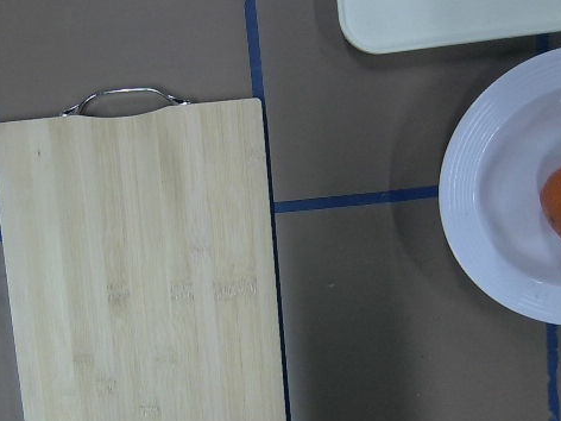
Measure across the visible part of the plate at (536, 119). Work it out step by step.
Real size ≈ 19.9 cm
Opposite edges: (521, 64), (521, 313)
Size in pixels = 313 − 64 = 249 px
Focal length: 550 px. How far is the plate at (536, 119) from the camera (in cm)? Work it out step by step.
Depth = focal length × real size ÷ size in pixels = 550 × 19.9 ÷ 249 = 44.0 cm
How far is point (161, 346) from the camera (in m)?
0.491
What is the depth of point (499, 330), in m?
0.490
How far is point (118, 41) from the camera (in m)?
0.479
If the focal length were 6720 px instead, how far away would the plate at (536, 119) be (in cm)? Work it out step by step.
Depth = focal length × real size ÷ size in pixels = 6720 × 19.9 ÷ 249 = 537.1 cm
